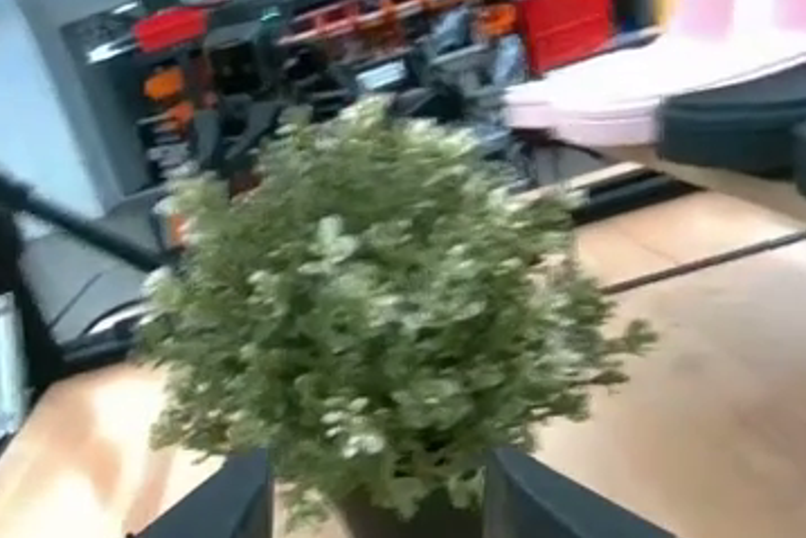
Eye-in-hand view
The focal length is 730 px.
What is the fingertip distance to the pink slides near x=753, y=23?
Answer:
I estimate 0.43m.
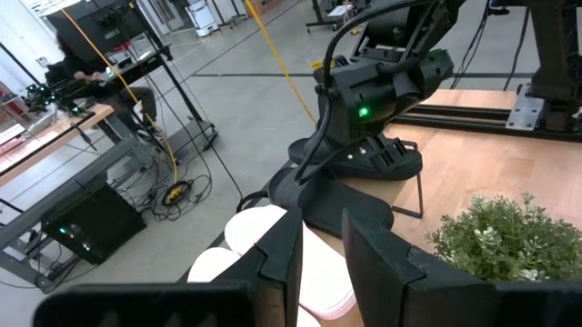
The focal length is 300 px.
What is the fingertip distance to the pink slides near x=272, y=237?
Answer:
I estimate 0.03m.
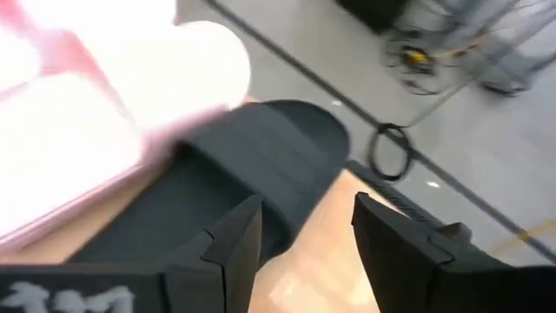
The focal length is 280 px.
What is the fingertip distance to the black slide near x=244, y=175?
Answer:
I estimate 0.07m.
